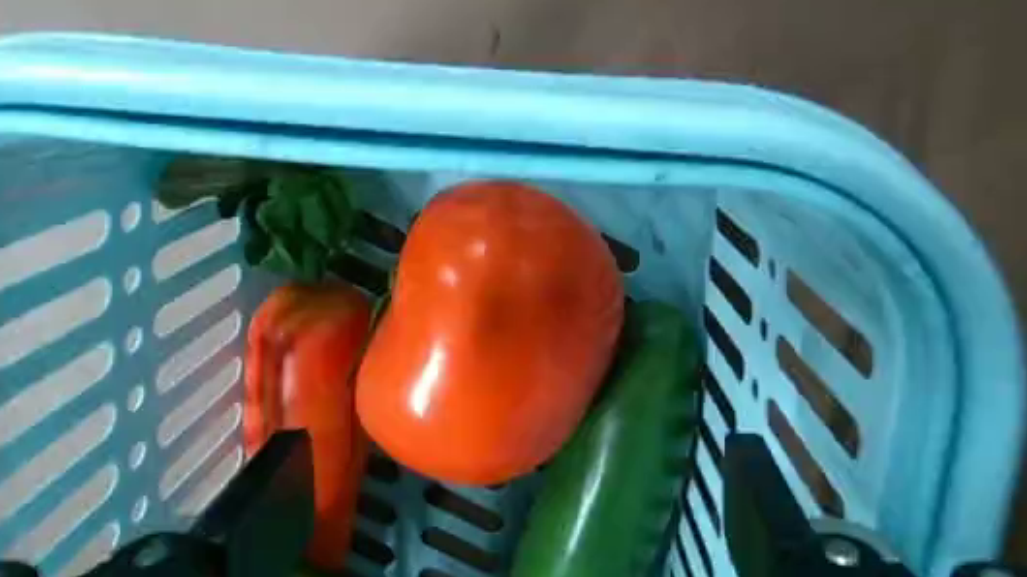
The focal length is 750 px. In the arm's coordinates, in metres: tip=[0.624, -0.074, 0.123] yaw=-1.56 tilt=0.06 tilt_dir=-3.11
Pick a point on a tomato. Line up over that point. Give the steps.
Tomato: pixel (495, 341)
Spot straight below the gripper: (532, 361)
Gap right in the picture: about -0.010 m
Gap up in the picture: about 0.006 m
Picture right, in the arm's axes = (cos(yaw), sin(yaw)) = (cos(-1.56), sin(-1.56)) = (0.011, -1.000)
Picture up, in the arm's axes = (-sin(yaw), cos(yaw)) = (1.000, 0.011)
Move = gap right * picture right + gap up * picture up = -0.010 * (0.011, -1.000) + 0.006 * (1.000, 0.011) = (0.006, 0.010) m
Target = tip + move = (0.624, -0.074) + (0.006, 0.010) = (0.630, -0.064) m
Distance to move = sqrt(0.006^2 + 0.010^2) = 0.012 m
Already lined up (within 0.02 m)? 0.012 < 0.02, so yes
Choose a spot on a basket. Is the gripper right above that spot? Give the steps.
Basket: pixel (847, 303)
Spot straight below the gripper: (532, 361)
Gap right in the picture: about 0.063 m
Gap up in the picture: about 0.032 m
Picture right, in the arm's axes = (cos(yaw), sin(yaw)) = (cos(-1.56), sin(-1.56)) = (0.011, -1.000)
Picture up, in the arm's axes = (-sin(yaw), cos(yaw)) = (1.000, 0.011)
Move = gap right * picture right + gap up * picture up = 0.063 * (0.011, -1.000) + 0.032 * (1.000, 0.011) = (0.033, -0.063) m
Target = tip + move = (0.624, -0.074) + (0.033, -0.063) = (0.657, -0.137) m
Distance to move = sqrt(0.033^2 + (-0.063)^2) = 0.071 m
Lined up (within 0.02 m)? 0.071 >= 0.02, so no
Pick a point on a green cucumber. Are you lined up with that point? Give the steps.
Green cucumber: pixel (603, 512)
Spot straight below the gripper: (532, 361)
Gap right in the picture: about 0.020 m
Gap up in the picture: about -0.064 m
Picture right, in the arm's axes = (cos(yaw), sin(yaw)) = (cos(-1.56), sin(-1.56)) = (0.011, -1.000)
Picture up, in the arm's axes = (-sin(yaw), cos(yaw)) = (1.000, 0.011)
Move = gap right * picture right + gap up * picture up = 0.020 * (0.011, -1.000) + (-0.064) * (1.000, 0.011) = (-0.064, -0.021) m
Target = tip + move = (0.624, -0.074) + (-0.064, -0.021) = (0.560, -0.095) m
Distance to move = sqrt((-0.064)^2 + (-0.021)^2) = 0.067 m
Lined up (within 0.02 m)? 0.067 >= 0.02, so no
